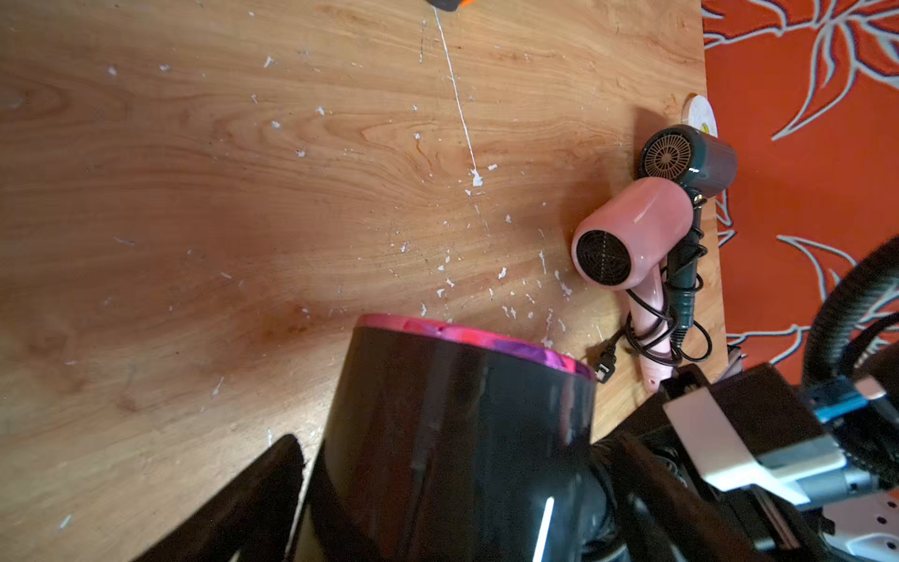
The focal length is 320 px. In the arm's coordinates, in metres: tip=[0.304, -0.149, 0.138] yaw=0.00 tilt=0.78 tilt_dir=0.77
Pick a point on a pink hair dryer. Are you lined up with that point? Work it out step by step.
Pink hair dryer: pixel (633, 228)
Spot straight below the gripper: (455, 450)
Gap right in the image ≈ 0.233 m
Gap up in the image ≈ 0.093 m
Image right, in the arm's axes = (cos(yaw), sin(yaw)) = (cos(0.00), sin(0.00)) = (1.000, 0.000)
Image up, in the arm's axes = (-sin(yaw), cos(yaw)) = (0.000, 1.000)
Move = gap right * image right + gap up * image up = 0.233 * (1.000, 0.000) + 0.093 * (0.000, 1.000) = (0.233, 0.093) m
Goal = tip + move = (0.304, -0.149) + (0.233, 0.093) = (0.537, -0.056) m
Length of the move = sqrt(0.233^2 + 0.093^2) = 0.251 m
Lined up (within 0.02 m)? 0.251 >= 0.02, so no
